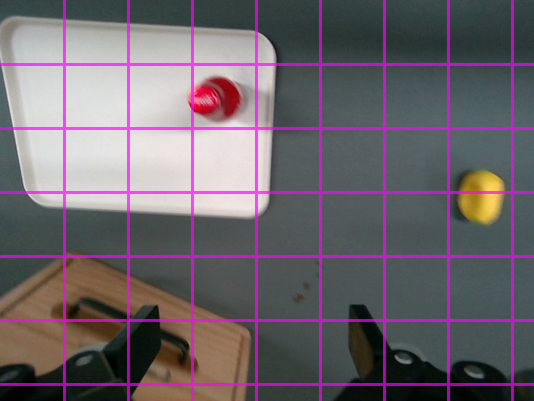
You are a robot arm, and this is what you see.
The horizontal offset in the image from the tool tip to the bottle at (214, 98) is 4 cm left.
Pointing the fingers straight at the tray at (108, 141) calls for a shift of 24 cm left and 10 cm up.
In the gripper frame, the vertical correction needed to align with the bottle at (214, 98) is 13 cm up.
